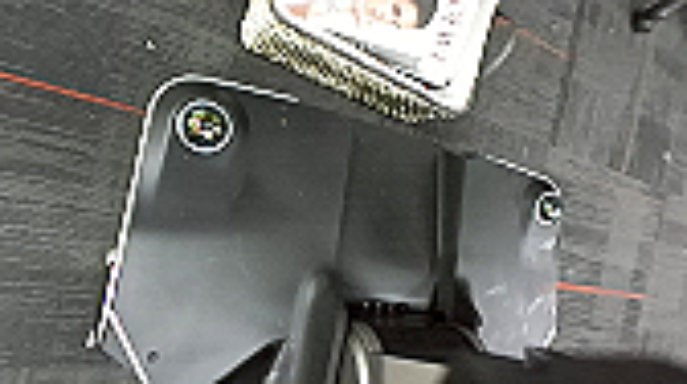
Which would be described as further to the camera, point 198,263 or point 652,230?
point 652,230

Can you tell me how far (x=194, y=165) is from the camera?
377 mm

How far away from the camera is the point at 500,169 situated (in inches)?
22.61

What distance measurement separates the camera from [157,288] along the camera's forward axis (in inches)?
14.33

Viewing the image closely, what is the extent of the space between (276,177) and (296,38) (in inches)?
9.99

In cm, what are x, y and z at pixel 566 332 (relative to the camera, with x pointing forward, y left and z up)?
(110.8, -69.1, -39.8)

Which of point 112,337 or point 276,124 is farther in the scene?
point 276,124

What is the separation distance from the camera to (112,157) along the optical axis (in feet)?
1.91

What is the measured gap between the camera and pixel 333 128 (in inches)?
17.83

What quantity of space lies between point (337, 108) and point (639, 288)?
4.131ft

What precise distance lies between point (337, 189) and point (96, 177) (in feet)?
1.32

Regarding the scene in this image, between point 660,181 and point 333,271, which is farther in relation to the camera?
point 660,181

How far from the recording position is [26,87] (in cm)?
52.8

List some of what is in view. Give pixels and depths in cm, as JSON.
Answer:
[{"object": "basket", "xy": [365, 59], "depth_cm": 56.1}]

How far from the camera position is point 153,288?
0.36 m

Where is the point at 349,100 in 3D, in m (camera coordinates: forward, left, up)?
(0.748, -0.022, 0.209)

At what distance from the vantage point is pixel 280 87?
26.96 inches

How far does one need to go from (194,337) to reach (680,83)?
1661 millimetres
